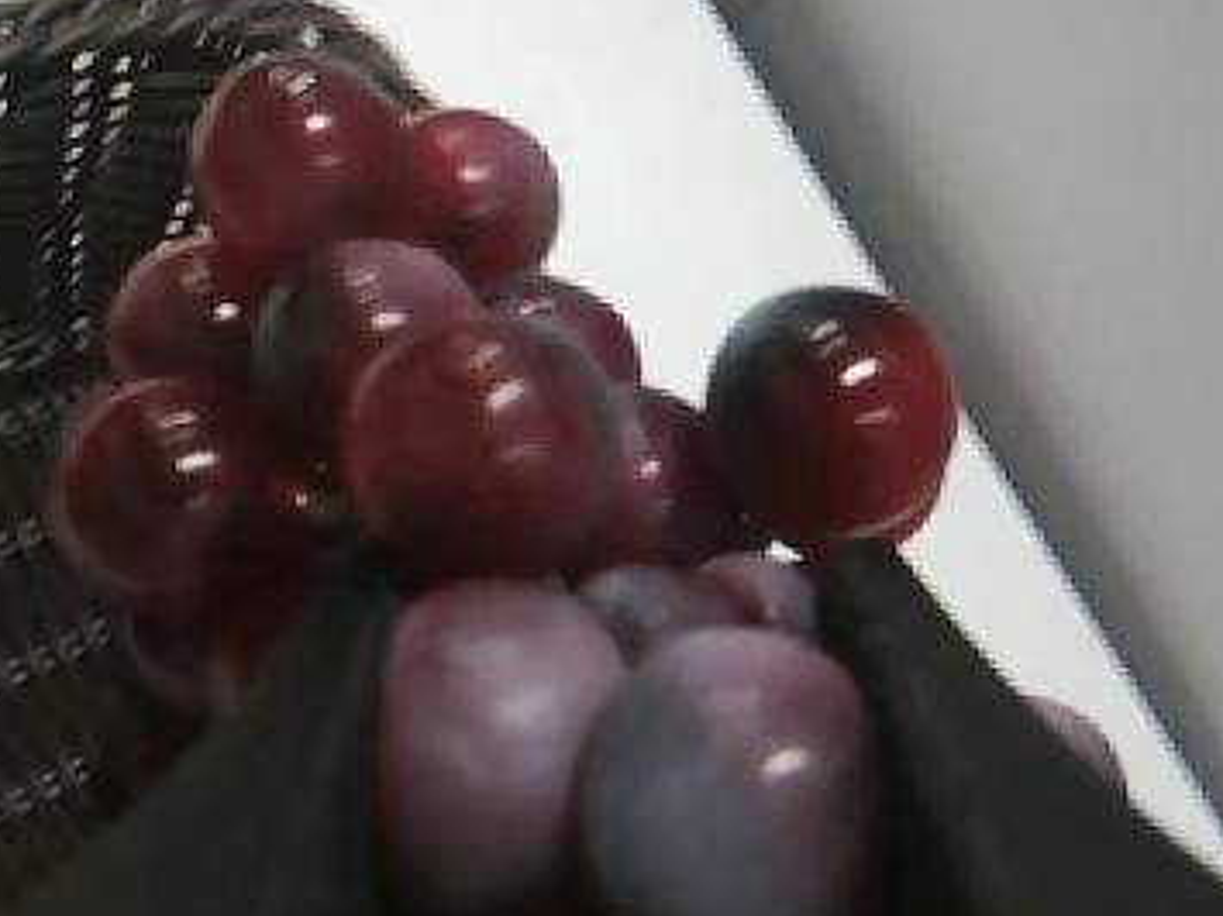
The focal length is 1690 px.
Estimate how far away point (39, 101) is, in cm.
28.5
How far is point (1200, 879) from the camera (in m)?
0.080
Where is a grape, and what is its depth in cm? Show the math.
Position in the image: (728, 783)
Edges: (580, 810), (873, 810)
Apparent size = 873 − 580 = 293 px
Real size ≈ 1.6 cm
Depth = focal length × real size / apparent size = 1690 × 1.6 / 293 = 9.2 cm
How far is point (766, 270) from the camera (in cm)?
42.5
